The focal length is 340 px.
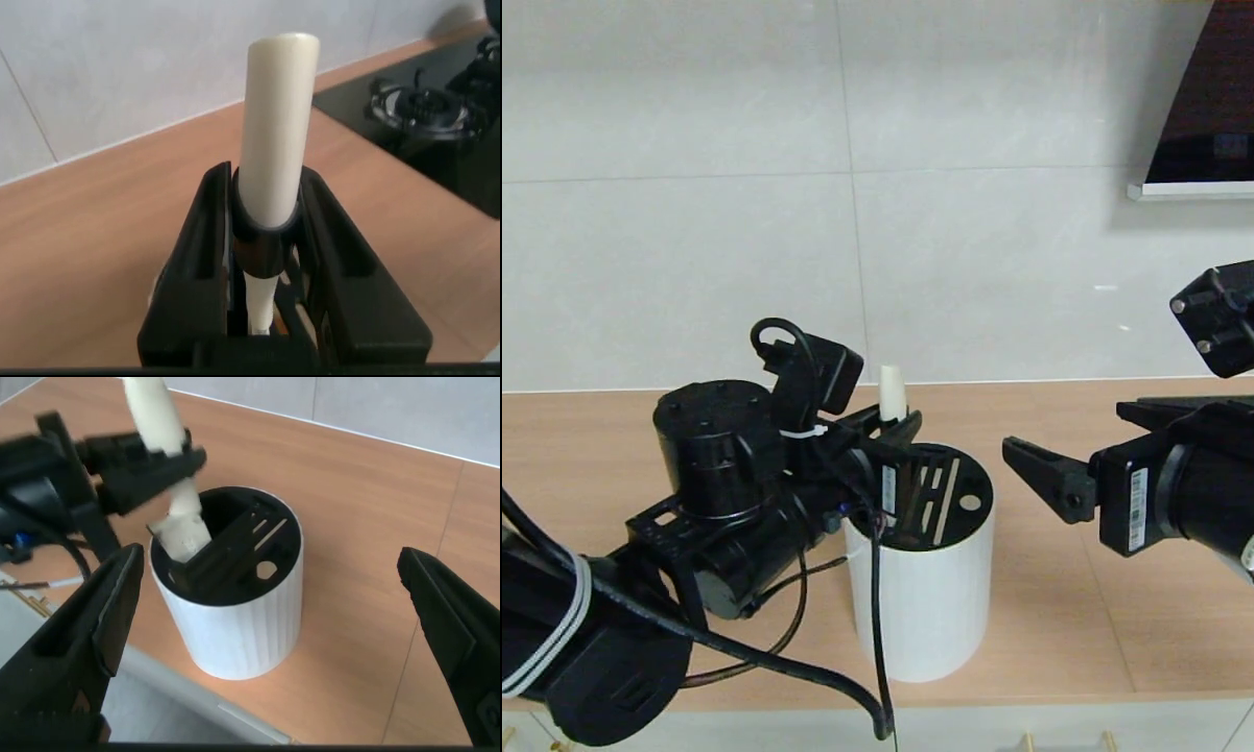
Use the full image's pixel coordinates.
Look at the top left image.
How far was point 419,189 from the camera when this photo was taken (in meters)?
0.518

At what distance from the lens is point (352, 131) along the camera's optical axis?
629mm

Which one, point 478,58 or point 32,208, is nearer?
point 32,208

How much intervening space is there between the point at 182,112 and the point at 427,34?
0.741 metres

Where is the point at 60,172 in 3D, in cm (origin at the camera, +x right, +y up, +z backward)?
(-31.6, 2.5, -54.7)

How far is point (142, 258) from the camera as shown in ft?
1.379

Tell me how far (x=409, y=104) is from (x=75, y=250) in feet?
2.025

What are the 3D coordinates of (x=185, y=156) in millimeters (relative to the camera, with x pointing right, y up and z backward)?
(-112, 53, -578)

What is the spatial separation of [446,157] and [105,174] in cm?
56.3

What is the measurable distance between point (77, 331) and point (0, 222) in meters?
0.230

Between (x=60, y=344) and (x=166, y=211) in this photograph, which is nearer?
(x=60, y=344)

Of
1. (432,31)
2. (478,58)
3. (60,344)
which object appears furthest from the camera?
(432,31)

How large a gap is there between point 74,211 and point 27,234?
0.066 meters

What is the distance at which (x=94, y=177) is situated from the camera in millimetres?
535

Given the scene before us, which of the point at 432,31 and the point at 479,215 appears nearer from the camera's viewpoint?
the point at 479,215

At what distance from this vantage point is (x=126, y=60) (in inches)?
21.10

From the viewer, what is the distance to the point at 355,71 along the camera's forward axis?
2.664 feet

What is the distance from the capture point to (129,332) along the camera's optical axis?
13.69 inches

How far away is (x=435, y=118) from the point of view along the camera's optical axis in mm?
624

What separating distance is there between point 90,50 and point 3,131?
17.8 cm

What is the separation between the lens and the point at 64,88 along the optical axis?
0.504 m

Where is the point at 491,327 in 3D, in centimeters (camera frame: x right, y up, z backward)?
(25.7, -14.9, -36.3)

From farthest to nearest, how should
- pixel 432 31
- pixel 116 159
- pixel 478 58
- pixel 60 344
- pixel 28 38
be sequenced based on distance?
1. pixel 432 31
2. pixel 478 58
3. pixel 116 159
4. pixel 28 38
5. pixel 60 344
